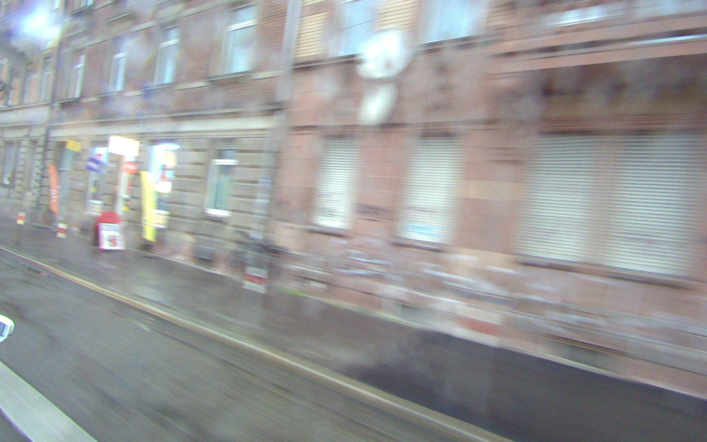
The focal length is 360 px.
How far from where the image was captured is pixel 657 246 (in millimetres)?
5061

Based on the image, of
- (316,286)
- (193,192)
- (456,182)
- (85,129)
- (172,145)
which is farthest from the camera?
(85,129)

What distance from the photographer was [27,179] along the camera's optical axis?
16.1 meters

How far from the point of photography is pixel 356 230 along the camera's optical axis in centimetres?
722

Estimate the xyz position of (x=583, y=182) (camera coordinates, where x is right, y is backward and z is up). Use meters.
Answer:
(3.49, -5.55, 0.71)

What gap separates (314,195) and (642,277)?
230 inches

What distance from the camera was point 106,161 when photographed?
1424cm

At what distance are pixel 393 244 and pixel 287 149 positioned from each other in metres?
3.38

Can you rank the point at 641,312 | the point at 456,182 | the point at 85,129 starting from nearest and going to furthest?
the point at 641,312, the point at 456,182, the point at 85,129

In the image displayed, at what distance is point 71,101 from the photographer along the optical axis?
13813 mm

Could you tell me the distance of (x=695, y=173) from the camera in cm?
489

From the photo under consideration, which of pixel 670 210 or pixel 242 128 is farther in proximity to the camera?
pixel 242 128

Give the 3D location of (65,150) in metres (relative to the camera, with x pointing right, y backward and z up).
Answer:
(-11.69, -14.67, 3.15)

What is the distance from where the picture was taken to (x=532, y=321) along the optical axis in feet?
17.8

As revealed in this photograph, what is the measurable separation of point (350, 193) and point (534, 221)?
11.6 feet

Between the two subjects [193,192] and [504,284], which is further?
[193,192]

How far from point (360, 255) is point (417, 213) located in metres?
1.36

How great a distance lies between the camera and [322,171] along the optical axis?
8094 mm

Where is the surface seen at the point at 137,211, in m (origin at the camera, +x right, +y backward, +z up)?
(-6.74, -11.24, 0.58)

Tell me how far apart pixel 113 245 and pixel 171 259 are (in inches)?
68.9

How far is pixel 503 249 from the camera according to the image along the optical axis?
19.0 feet

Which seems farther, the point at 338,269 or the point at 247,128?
the point at 247,128

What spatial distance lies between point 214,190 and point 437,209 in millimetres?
6378
